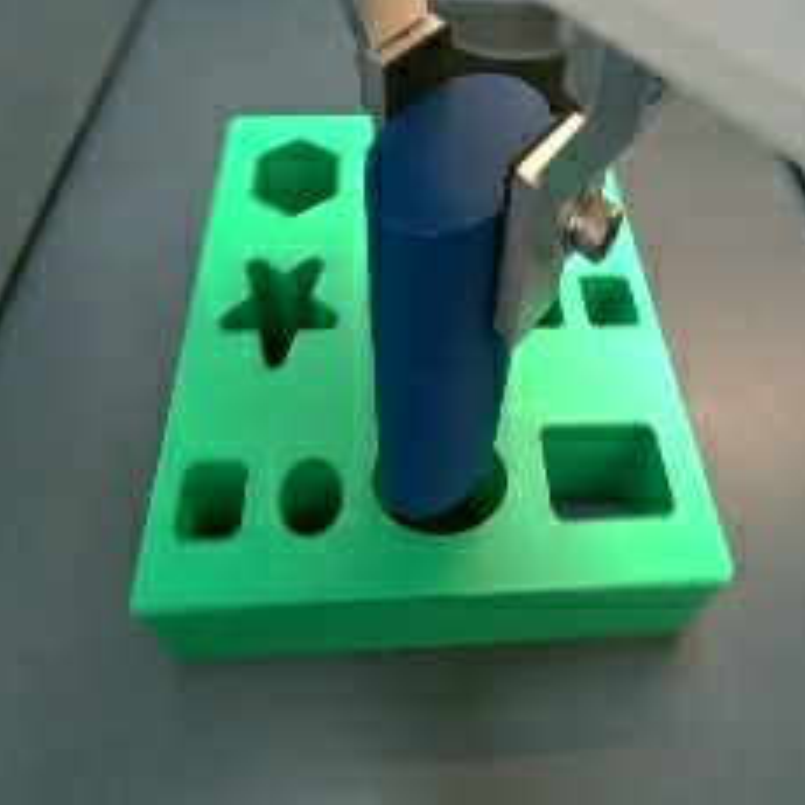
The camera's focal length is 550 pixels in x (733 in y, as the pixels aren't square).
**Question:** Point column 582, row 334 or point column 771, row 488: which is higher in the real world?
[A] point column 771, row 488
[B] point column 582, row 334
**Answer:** [B]

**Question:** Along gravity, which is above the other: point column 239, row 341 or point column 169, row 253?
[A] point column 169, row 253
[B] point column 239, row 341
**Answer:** [B]

